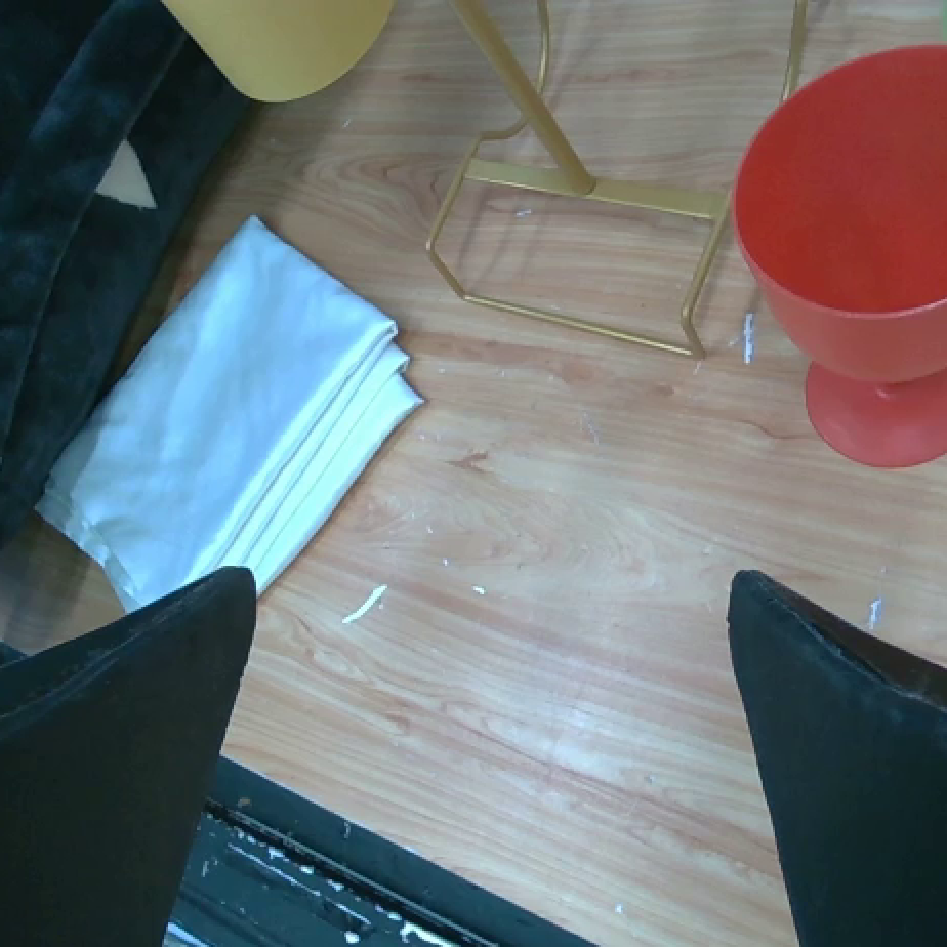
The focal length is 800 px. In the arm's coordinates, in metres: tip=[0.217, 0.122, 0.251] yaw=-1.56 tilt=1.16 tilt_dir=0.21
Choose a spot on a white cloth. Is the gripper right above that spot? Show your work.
White cloth: at (263, 398)
Spot straight below the gripper: (718, 652)
Gap right in the picture ≈ -0.264 m
Gap up in the picture ≈ 0.156 m
Picture right, in the arm's axes = (cos(yaw), sin(yaw)) = (cos(-1.56), sin(-1.56)) = (0.011, -1.000)
Picture up, in the arm's axes = (-sin(yaw), cos(yaw)) = (1.000, 0.011)
Move = gap right × picture right + gap up × picture up = -0.264 × (0.011, -1.000) + 0.156 × (1.000, 0.011) = (0.153, 0.266) m
New position = tip + move = (0.217, 0.122) + (0.153, 0.266) = (0.370, 0.388) m
Length of the move = √(0.153² + 0.266²) = 0.307 m
Lined up (within 0.02 m)? 0.307 ≥ 0.02, so no
